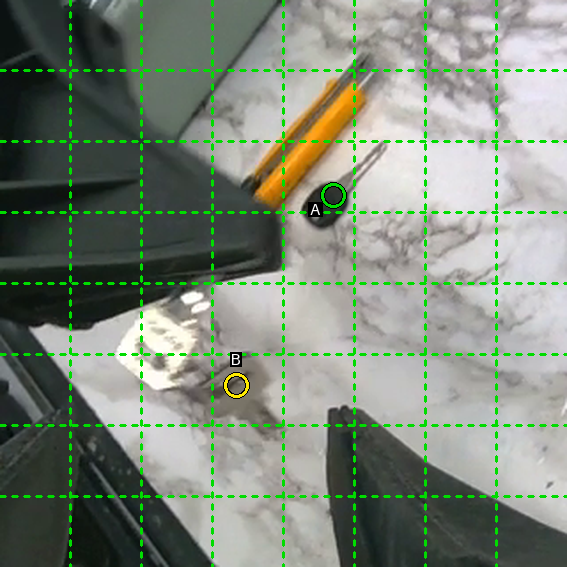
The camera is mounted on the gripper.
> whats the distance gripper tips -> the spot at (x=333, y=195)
292 millimeters
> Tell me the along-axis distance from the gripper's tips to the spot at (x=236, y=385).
165 millimeters
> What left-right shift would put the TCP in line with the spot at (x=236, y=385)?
9 millimeters to the right
